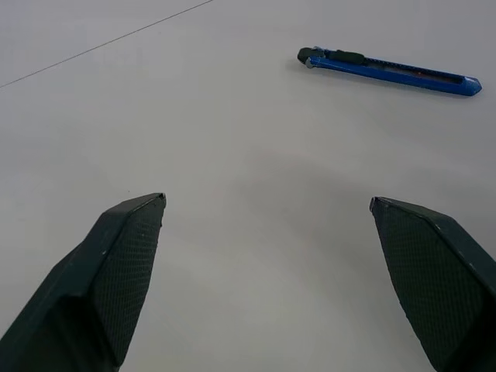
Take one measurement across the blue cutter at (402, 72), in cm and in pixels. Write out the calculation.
Real size: about 12.4 cm
Endpoints: (298, 54), (481, 87)
Size in pixels = sqrt((481 - 298)^2 + (87 - 54)^2) = 186 px
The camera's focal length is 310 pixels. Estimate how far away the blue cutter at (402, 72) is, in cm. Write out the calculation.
Depth = focal length * real size / size in pixels = 310 * 12.4 / 186 = 20.7 cm
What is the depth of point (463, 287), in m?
0.061
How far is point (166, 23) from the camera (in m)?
0.323
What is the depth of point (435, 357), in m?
0.067
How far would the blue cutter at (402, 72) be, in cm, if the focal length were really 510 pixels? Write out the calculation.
Depth = focal length * real size / size in pixels = 510 * 12.4 / 186 = 34.0 cm
